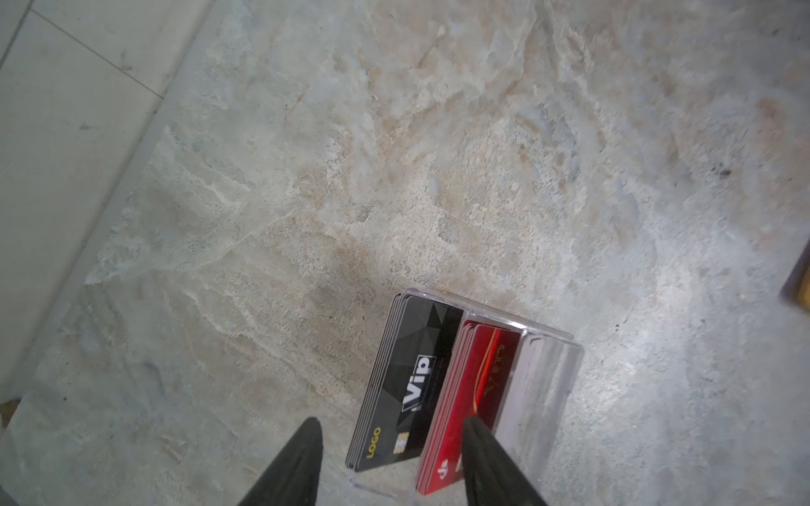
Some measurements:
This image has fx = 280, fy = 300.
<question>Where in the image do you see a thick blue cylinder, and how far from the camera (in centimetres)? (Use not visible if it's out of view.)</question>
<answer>not visible</answer>
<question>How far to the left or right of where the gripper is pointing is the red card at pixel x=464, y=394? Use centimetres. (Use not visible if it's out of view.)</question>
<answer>4.0 to the right</answer>
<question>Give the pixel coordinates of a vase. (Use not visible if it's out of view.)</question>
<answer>not visible</answer>
